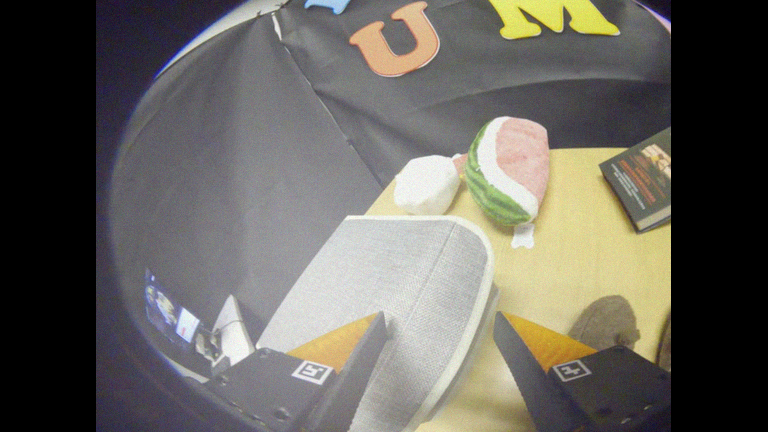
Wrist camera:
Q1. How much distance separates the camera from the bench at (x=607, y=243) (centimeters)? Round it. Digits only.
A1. 20

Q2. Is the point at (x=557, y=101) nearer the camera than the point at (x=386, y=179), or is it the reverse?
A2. point at (x=557, y=101)

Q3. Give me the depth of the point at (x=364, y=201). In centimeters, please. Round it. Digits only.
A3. 107

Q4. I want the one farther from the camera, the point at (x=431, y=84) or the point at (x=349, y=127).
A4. point at (x=349, y=127)

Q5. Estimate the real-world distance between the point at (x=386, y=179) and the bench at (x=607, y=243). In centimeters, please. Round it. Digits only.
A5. 92

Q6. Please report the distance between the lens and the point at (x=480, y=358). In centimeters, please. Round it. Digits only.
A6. 21

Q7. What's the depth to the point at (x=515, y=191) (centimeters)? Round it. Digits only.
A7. 28

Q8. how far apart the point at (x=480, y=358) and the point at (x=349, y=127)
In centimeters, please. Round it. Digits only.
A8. 99

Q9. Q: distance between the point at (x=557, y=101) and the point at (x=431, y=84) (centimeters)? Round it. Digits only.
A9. 38

